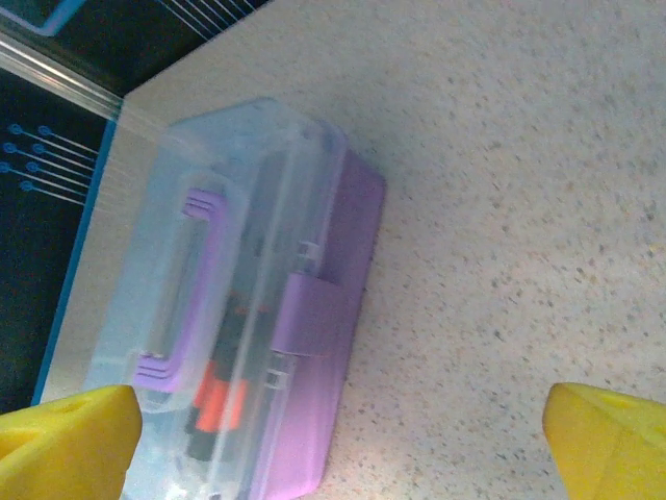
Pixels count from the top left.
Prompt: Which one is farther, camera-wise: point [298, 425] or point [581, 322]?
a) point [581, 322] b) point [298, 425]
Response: b)

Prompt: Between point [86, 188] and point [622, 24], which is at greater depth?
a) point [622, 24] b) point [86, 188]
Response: b)

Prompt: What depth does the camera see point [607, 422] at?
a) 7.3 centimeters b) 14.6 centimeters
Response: a)

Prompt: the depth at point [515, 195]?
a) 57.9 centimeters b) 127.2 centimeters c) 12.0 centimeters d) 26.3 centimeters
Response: d)

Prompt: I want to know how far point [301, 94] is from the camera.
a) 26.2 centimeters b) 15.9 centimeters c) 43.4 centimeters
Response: c)

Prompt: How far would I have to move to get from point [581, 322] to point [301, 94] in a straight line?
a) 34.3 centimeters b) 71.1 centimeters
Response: a)

